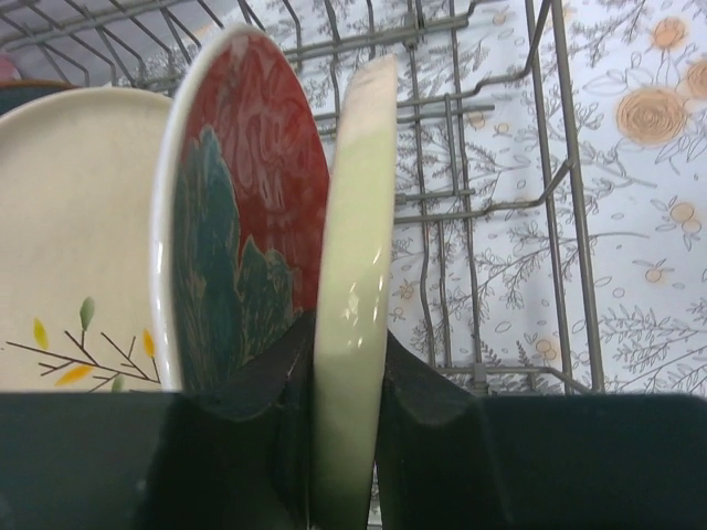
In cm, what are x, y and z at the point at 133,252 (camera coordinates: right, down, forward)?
(-10.4, -0.8, 21.1)

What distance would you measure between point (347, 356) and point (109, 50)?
36.1 cm

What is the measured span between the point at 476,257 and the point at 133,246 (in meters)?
0.208

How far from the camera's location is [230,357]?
0.529 ft

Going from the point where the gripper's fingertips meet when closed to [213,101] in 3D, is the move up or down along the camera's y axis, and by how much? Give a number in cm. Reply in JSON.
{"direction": "up", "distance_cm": 7.1}

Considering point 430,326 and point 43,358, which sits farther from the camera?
point 430,326

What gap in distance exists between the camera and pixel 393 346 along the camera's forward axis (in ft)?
0.364

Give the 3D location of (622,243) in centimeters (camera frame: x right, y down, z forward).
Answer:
(17.5, -1.6, 27.0)

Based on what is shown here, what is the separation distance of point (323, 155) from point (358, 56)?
10.6 cm

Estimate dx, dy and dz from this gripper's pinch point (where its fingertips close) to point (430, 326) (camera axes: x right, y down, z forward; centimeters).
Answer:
(5.9, 2.0, 14.1)

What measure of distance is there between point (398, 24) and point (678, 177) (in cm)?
21.5

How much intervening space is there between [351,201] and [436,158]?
237 mm

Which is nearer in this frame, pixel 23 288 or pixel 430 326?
pixel 23 288

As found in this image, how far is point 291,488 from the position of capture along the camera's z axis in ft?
0.240

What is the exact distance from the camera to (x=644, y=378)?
0.259 m

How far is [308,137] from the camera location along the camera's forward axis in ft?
0.813

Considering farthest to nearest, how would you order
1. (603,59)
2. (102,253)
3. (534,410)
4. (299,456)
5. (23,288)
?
(603,59) > (102,253) > (23,288) > (299,456) > (534,410)

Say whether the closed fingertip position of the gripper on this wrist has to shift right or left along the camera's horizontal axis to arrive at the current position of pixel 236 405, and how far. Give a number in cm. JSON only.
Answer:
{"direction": "left", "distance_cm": 1.7}

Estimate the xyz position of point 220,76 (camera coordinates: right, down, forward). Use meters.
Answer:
(-0.040, -0.061, 0.137)

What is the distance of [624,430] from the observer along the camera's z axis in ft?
0.105

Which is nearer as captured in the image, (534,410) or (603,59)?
(534,410)

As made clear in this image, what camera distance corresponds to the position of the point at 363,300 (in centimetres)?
8.2

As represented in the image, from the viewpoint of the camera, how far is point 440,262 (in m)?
0.293

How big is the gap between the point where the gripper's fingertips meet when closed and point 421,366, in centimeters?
5.6

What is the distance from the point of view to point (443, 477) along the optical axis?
0.139 ft

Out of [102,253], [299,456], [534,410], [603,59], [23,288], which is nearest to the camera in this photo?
[534,410]
